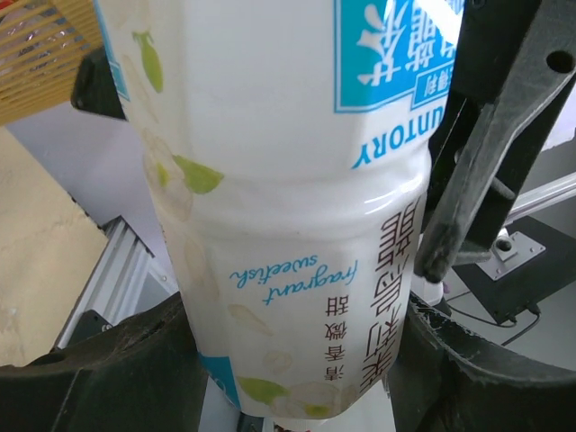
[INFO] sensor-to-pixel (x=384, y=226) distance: 75 mm.
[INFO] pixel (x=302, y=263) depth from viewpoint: 76 mm.
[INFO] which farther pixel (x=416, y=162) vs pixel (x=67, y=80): Pixel (x=67, y=80).
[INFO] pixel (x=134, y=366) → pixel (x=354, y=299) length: 46 mm.
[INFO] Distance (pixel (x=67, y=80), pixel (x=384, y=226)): 274 mm.
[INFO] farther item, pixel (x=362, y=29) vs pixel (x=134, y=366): Pixel (x=134, y=366).
